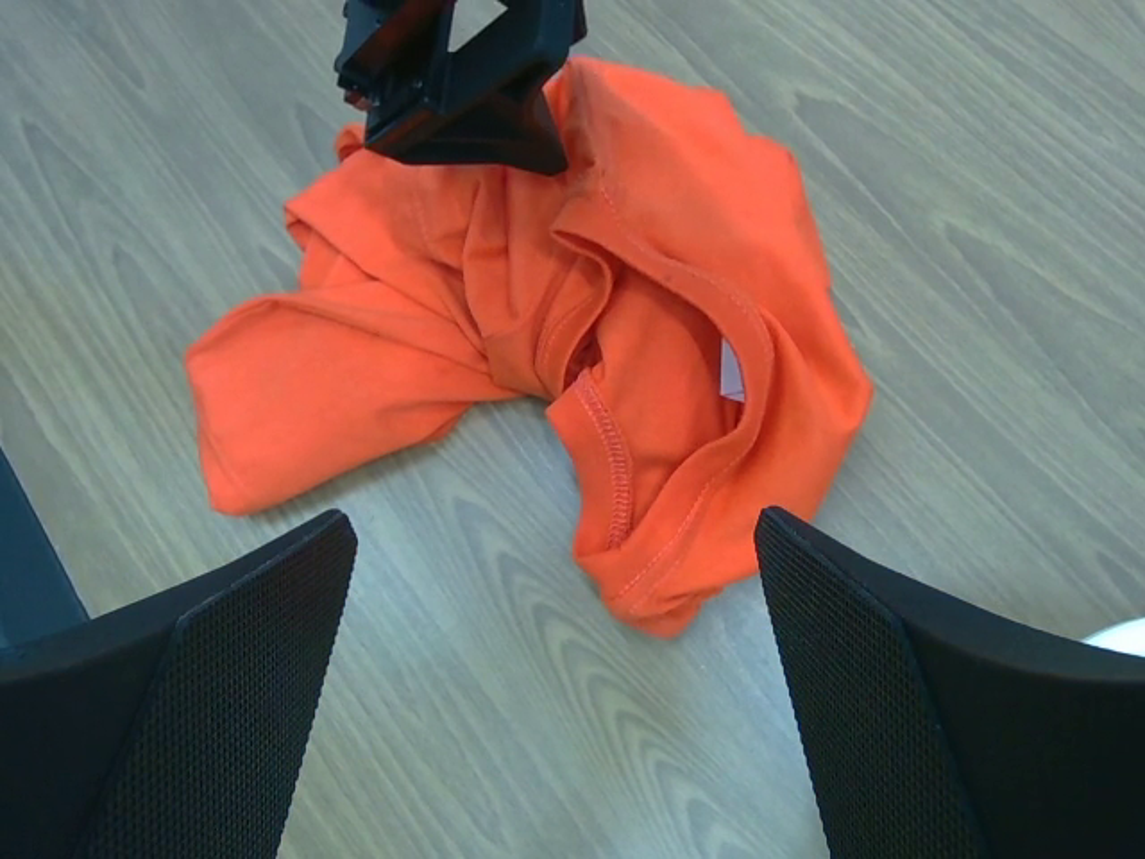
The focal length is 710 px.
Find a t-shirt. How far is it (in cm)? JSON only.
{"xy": [680, 269], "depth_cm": 28.7}
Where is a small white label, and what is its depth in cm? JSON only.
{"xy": [730, 373], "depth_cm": 29.6}
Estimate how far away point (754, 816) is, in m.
0.302
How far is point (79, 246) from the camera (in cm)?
41.2
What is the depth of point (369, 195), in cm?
35.7
